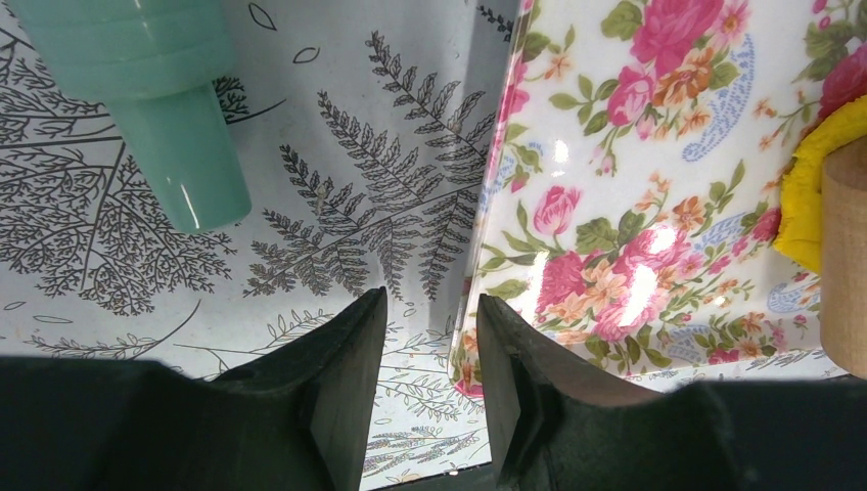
Query: In the camera's view, shifting the gripper which way, left or right, would narrow the sideways gap to the wooden rolling pin?
Result: Right.
Query: Suppose the frame were flipped horizontally; would the teal bottle @ x=136, y=53 then be rightward of the wooden rolling pin?
Result: Yes.
Query: A gripper starting at the camera moves straight at a fixed speed. Which of the wooden rolling pin or the teal bottle @ x=136, y=53 takes more time to reach?
Result: The wooden rolling pin.
